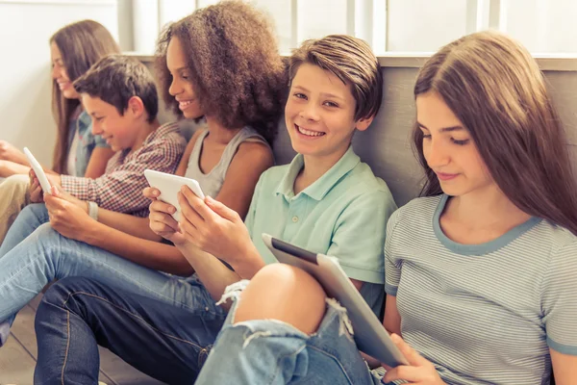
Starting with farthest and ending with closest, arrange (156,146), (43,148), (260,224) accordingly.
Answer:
(43,148), (156,146), (260,224)

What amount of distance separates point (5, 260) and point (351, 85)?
0.85 metres

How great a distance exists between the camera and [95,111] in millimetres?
2275

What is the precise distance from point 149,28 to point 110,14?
22 centimetres

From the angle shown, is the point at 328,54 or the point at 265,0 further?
the point at 265,0

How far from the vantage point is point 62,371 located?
1.46 metres

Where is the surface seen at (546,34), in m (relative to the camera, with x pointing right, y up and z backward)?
(0.55, 0.34, -1.60)

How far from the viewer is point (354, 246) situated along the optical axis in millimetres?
1408

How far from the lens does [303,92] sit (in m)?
1.55

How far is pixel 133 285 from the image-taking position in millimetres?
1641

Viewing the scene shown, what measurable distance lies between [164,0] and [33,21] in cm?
54

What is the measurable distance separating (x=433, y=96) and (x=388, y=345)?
398 mm

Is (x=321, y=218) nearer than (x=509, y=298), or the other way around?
(x=509, y=298)

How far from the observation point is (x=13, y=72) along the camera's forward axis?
2.98m

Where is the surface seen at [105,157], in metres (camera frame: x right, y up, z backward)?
(-0.60, 0.11, -2.46)

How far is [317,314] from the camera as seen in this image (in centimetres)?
110

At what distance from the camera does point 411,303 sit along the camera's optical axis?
129cm

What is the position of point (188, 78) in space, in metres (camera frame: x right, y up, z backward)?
(-0.25, 0.29, -1.89)

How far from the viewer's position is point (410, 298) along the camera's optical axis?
1.30m

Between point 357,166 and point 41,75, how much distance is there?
192cm

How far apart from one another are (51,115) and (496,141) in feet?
7.66

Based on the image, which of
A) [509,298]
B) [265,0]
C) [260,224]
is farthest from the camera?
[265,0]

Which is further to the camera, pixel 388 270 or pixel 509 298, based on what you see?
pixel 388 270
